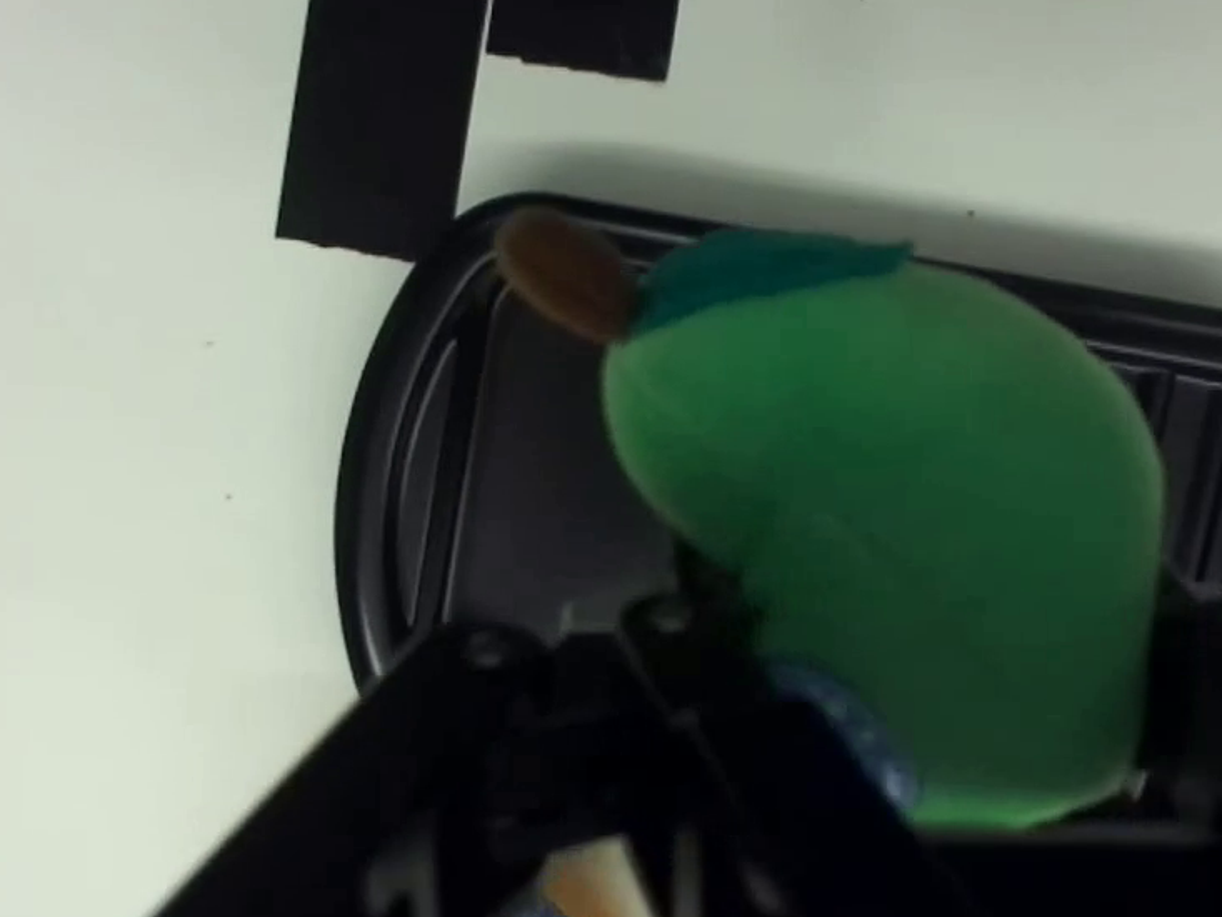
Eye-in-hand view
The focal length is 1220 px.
Input: If the black plate at (x=494, y=526) had to go to where the green toy at (x=881, y=439) is, what would the move be in the camera's left/right, up/down and forward/back directions? Report lengths in cm. Count left and down and forward as positive. Answer in JSON.
Output: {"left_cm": -6.9, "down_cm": -3.0, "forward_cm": -20.3}
Input: Looking at this image, is the green toy narrow enough for a gripper whose fingers open to 10 cm? Answer in JSON.
Output: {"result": true}
